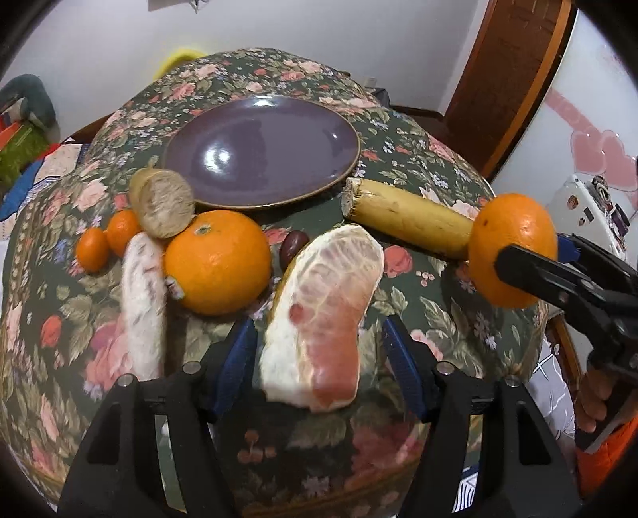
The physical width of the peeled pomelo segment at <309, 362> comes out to 4.2 centimetres.
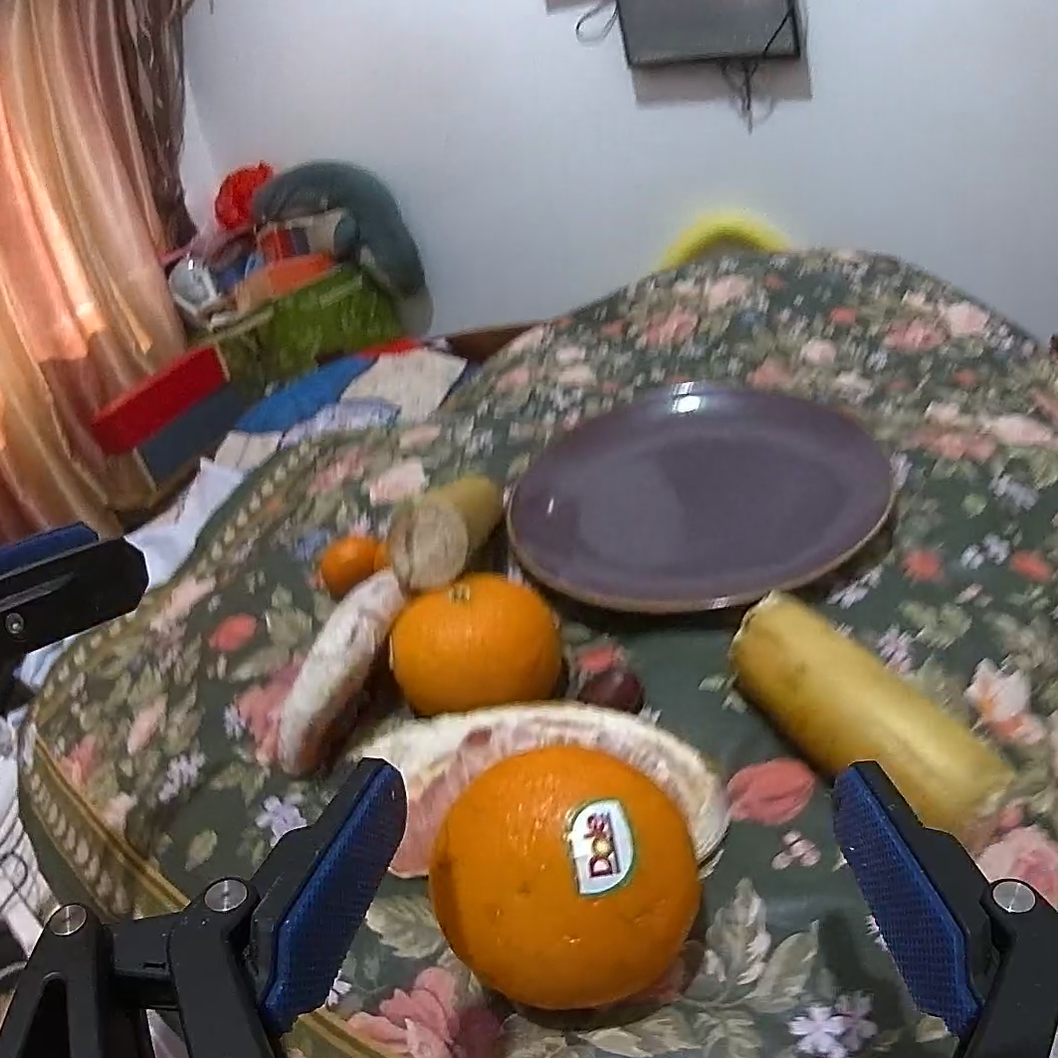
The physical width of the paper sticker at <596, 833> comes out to 1.3 centimetres.
